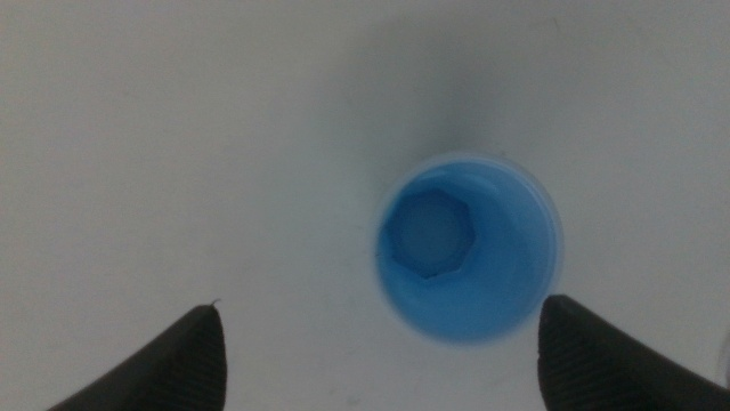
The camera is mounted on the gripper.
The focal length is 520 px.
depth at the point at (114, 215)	25.6 cm
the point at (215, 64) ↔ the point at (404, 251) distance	13.2 cm
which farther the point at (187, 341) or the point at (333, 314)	The point at (333, 314)
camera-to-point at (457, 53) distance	25.9 cm
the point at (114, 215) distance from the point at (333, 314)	11.9 cm
